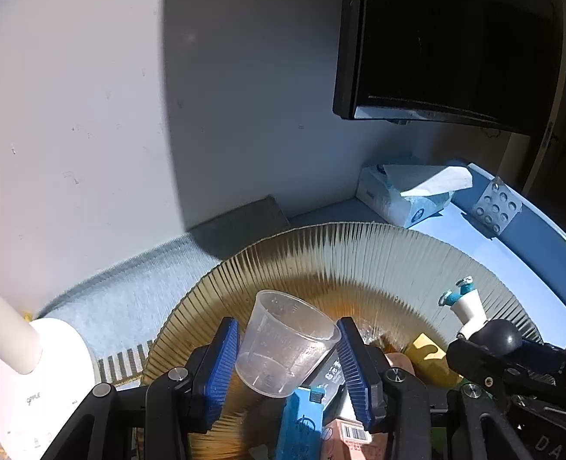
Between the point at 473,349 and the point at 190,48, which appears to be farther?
the point at 190,48

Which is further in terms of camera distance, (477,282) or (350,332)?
(477,282)

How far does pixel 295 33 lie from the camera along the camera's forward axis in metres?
0.21

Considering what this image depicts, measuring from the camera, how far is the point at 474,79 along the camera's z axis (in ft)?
0.74

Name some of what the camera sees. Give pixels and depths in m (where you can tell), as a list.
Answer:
- blue box (295, 451): 0.100 m
- pink carton (350, 459): 0.085 m
- dark packet (327, 375)
- black monitor (439, 39)
- clear plastic measuring cup (286, 346)
- tissue box (404, 192): 0.292 m

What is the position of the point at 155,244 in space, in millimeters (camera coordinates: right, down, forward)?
(-133, 13, 254)

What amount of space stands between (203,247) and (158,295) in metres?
0.07

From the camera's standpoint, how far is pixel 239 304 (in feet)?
0.60

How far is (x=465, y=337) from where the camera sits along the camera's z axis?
3.90 inches

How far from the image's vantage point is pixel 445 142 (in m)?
0.48

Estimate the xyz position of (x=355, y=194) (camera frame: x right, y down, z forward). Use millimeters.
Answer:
(106, -53, 377)

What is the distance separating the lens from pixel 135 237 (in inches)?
9.32

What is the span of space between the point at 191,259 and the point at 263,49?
218mm

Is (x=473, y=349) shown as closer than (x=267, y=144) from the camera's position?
Yes

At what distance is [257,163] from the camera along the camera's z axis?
0.907 feet

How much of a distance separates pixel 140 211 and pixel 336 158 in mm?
243

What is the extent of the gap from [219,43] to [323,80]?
0.12 metres

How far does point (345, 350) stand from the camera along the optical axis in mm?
95
